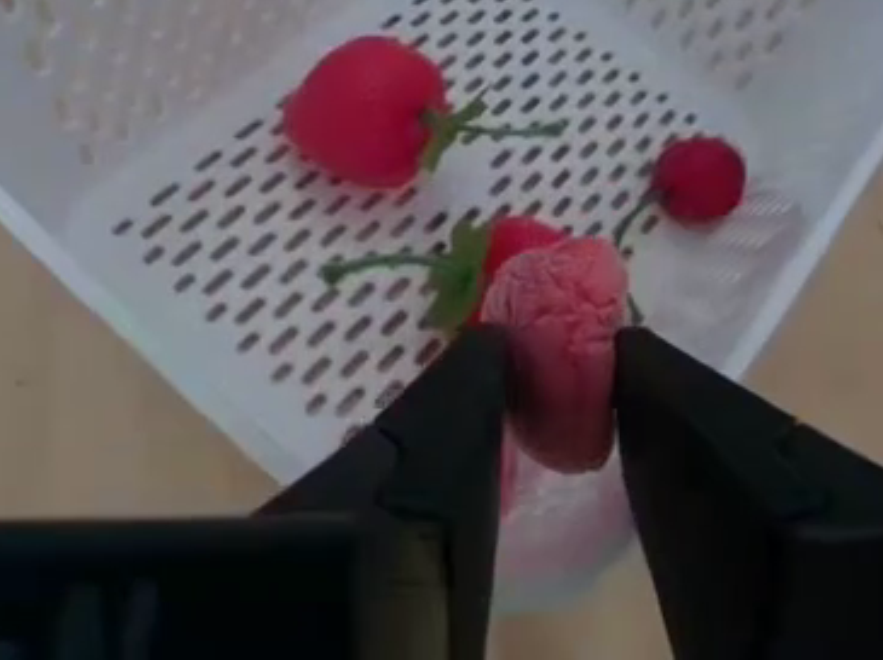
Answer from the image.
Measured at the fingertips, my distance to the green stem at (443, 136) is 0.115 metres.
